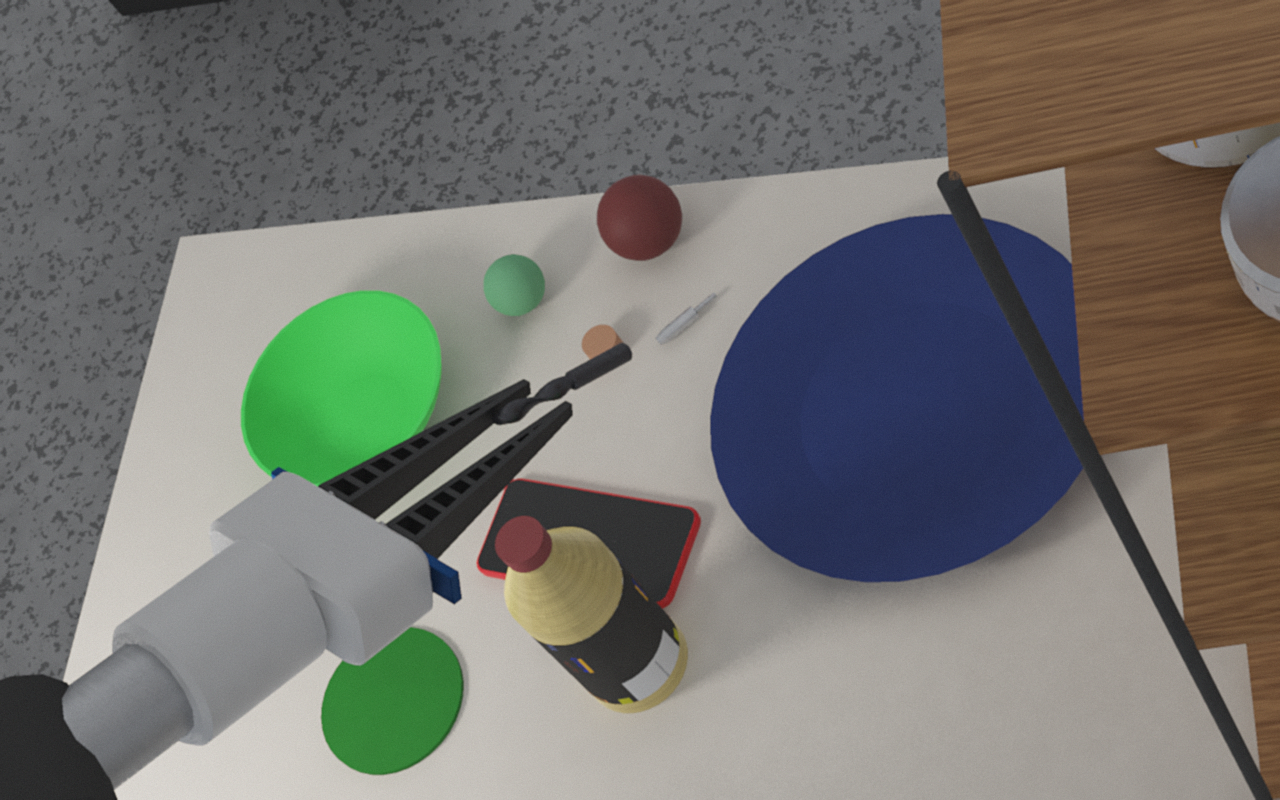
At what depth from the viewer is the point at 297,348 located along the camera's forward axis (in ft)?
5.800

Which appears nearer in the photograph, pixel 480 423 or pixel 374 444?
pixel 480 423

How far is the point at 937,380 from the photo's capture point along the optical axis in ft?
5.187

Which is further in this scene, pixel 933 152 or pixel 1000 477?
pixel 933 152

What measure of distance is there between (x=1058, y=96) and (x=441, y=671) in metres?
0.838

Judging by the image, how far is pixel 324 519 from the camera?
44.85 inches

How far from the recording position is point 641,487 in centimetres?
163.3

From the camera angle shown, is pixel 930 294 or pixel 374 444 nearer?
pixel 930 294

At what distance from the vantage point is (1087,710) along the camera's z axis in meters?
1.439

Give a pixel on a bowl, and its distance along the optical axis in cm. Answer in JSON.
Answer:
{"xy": [341, 385], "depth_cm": 176.8}

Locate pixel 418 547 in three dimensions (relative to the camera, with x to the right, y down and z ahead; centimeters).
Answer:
(-10.0, 6.6, 112.6)

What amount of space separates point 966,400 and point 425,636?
38.4 cm

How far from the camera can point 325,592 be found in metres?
1.104

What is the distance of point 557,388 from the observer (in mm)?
1236

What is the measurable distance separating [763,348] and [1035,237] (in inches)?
7.44

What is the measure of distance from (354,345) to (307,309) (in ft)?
0.136

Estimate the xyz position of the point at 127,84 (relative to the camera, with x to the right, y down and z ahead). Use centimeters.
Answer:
(-65.1, -40.1, 318.1)

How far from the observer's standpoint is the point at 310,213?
2948 mm
